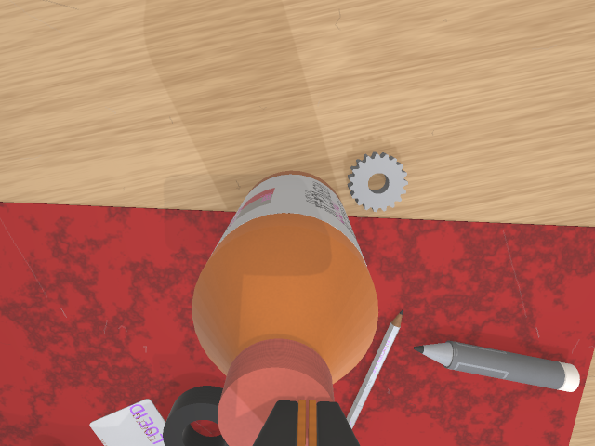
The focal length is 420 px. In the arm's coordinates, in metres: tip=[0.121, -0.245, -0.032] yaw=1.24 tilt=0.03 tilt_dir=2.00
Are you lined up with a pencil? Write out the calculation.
Pencil: pixel (375, 369)
Where the gripper would land: (307, 419)
Offset right in the picture ~ 0.051 m
Offset up in the picture ~ -0.105 m (measured parallel to the ground, though from here the point appears above the landing spot)
Picture right, in the arm's axes = (cos(yaw), sin(yaw)) = (cos(1.24), sin(1.24)) = (0.325, 0.946)
Picture up, in the arm's axes = (-sin(yaw), cos(yaw)) = (-0.946, 0.325)
Move = offset right * picture right + offset up * picture up = 0.051 * (0.325, 0.946) + (-0.105) * (-0.946, 0.325) = (0.116, 0.014) m
Target = tip + move = (0.121, -0.245) + (0.116, 0.014) = (0.237, -0.231) m
Distance to move = sqrt(0.116**2 + 0.014**2) = 0.117 m
Lined up (within 0.02 m)? 0.117 >= 0.02, so no
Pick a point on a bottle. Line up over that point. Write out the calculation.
Bottle: pixel (284, 302)
Where the gripper would land: (307, 419)
Offset right in the picture ~ -0.006 m
Offset up in the picture ~ 0.018 m
Picture right, in the arm's axes = (cos(yaw), sin(yaw)) = (cos(1.24), sin(1.24)) = (0.325, 0.946)
Picture up, in the arm's axes = (-sin(yaw), cos(yaw)) = (-0.946, 0.325)
Move = offset right * picture right + offset up * picture up = -0.006 * (0.325, 0.946) + 0.018 * (-0.946, 0.325) = (-0.019, 0.000) m
Target = tip + move = (0.121, -0.245) + (-0.019, 0.000) = (0.102, -0.245) m
Distance to move = sqrt((-0.019)**2 + 0.000**2) = 0.019 m
Lined up already (within 0.02 m)? 0.019 < 0.02, so yes
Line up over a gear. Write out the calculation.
Gear: pixel (389, 188)
Where the gripper would land: (307, 419)
Offset right in the picture ~ 0.053 m
Offset up in the picture ~ 0.025 m
Picture right, in the arm's axes = (cos(yaw), sin(yaw)) = (cos(1.24), sin(1.24)) = (0.325, 0.946)
Picture up, in the arm's axes = (-sin(yaw), cos(yaw)) = (-0.946, 0.325)
Move = offset right * picture right + offset up * picture up = 0.053 * (0.325, 0.946) + 0.025 * (-0.946, 0.325) = (-0.006, 0.058) m
Target = tip + move = (0.121, -0.245) + (-0.006, 0.058) = (0.115, -0.187) m
Distance to move = sqrt((-0.006)**2 + 0.058**2) = 0.058 m
Lined up already (within 0.02 m)? 0.058 >= 0.02, so no
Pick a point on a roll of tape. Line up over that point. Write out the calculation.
Roll of tape: pixel (191, 411)
Where the gripper would land: (307, 419)
Offset right in the picture ~ -0.077 m
Offset up in the picture ~ -0.132 m
Picture right, in the arm's axes = (cos(yaw), sin(yaw)) = (cos(1.24), sin(1.24)) = (0.325, 0.946)
Picture up, in the arm's axes = (-sin(yaw), cos(yaw)) = (-0.946, 0.325)
Move = offset right * picture right + offset up * picture up = -0.077 * (0.325, 0.946) + (-0.132) * (-0.946, 0.325) = (0.100, -0.116) m
Target = tip + move = (0.121, -0.245) + (0.100, -0.116) = (0.221, -0.361) m
Distance to move = sqrt(0.100**2 + (-0.116)**2) = 0.153 m
Lined up already (within 0.02 m)? 0.153 >= 0.02, so no
